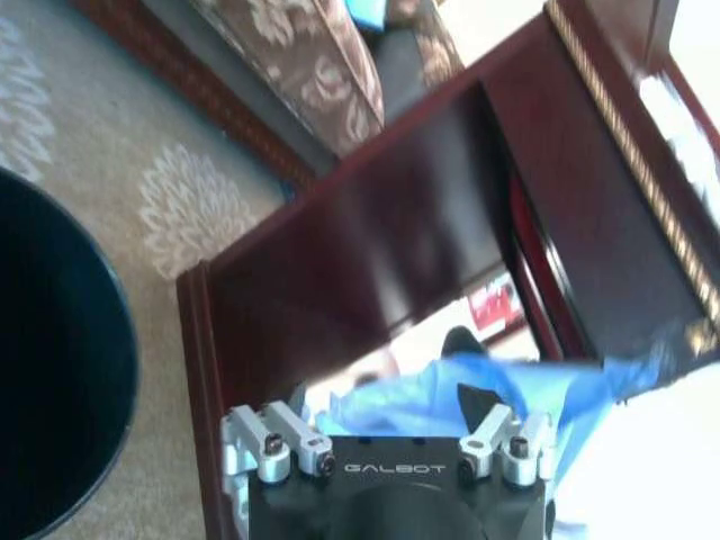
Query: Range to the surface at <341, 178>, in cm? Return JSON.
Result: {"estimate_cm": 66.2}
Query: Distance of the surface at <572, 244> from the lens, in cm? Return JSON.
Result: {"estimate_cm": 51.7}
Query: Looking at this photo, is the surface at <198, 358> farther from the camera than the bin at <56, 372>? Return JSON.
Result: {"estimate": true}
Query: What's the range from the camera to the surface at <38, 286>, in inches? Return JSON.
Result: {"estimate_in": 14.0}
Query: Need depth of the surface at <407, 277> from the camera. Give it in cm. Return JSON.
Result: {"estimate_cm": 116.2}
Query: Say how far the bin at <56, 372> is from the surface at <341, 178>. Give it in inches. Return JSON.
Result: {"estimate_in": 17.6}
